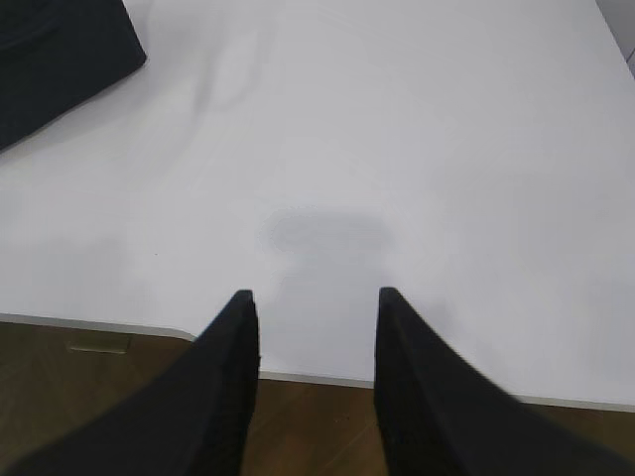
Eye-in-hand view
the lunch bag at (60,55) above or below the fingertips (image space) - Above
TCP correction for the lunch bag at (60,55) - Left: 21 cm, up: 3 cm
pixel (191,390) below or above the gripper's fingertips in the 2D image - Below
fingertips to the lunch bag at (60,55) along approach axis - 35 cm
